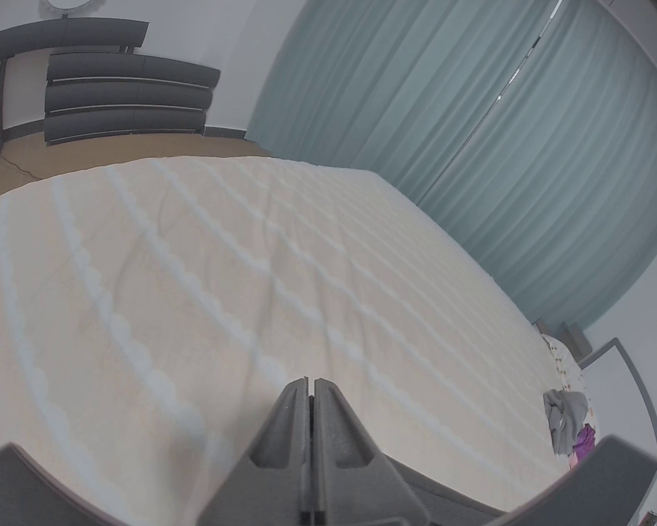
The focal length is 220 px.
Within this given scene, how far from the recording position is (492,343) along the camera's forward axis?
0.452 m

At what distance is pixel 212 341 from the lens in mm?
155

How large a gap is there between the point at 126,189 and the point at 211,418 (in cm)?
28.0

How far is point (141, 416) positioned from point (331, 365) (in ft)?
0.541

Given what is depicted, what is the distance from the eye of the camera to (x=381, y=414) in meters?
0.185

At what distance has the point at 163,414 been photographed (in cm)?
9.9

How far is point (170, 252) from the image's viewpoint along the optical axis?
18.9 centimetres

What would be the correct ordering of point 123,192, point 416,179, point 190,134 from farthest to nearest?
point 190,134 > point 416,179 > point 123,192

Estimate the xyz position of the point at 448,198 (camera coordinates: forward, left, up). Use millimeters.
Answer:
(1343, -816, 440)

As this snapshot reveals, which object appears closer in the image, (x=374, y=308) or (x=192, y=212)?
(x=192, y=212)

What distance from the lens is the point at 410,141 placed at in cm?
135.9

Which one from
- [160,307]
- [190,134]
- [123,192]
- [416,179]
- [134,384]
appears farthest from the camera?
[190,134]

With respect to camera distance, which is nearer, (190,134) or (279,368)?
(279,368)

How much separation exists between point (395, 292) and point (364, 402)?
211 mm

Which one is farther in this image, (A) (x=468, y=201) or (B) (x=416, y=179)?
(B) (x=416, y=179)

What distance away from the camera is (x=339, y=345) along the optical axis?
0.221 metres

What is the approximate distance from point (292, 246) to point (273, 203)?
108mm

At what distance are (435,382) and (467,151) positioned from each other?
150.6 cm

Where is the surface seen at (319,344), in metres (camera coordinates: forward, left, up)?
(0.209, 0.009, -0.082)

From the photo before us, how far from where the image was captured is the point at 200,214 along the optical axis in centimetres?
24.9

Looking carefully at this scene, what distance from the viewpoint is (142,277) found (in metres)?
0.154

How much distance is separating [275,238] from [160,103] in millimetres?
1786

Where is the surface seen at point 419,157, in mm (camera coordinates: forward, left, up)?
(1363, -630, 728)
